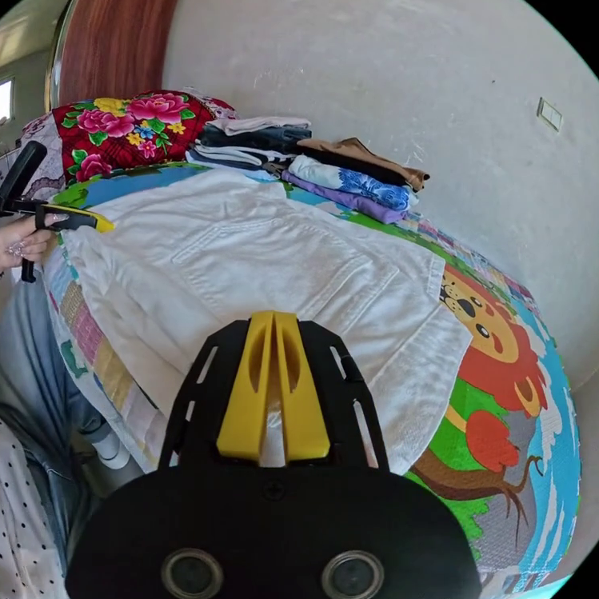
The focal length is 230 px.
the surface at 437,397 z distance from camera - 16.1 centimetres
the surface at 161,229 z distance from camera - 29.4 centimetres
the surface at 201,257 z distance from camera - 25.9 centimetres
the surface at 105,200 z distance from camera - 41.1 centimetres
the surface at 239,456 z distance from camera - 5.4 centimetres
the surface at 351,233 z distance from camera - 47.0 centimetres
